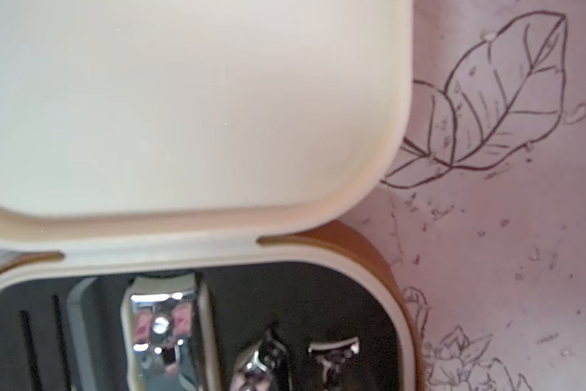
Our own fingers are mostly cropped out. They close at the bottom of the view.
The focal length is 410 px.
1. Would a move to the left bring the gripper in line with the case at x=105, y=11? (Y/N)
Y
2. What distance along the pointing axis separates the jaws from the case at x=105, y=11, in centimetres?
1.3 centimeters
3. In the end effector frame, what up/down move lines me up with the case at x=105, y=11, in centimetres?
7.5 centimeters up
